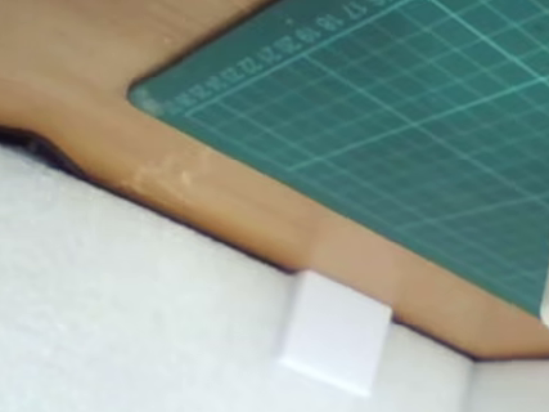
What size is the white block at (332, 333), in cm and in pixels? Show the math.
Actual size ≈ 6.2 cm
Edges: (315, 378), (350, 289)
Size in the image = √((350 − 315)² + (378 − 289)²) = 96 px
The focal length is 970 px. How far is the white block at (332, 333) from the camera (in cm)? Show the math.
Depth = focal length × actual size ÷ size in the image = 970 × 6.2 ÷ 96 = 62.6 cm
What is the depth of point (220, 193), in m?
0.541
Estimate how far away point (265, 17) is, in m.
0.354
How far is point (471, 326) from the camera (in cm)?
65.2
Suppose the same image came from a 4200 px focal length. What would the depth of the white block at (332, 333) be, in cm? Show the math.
Depth = focal length × actual size ÷ size in the image = 4200 × 6.2 ÷ 96 = 271.2 cm
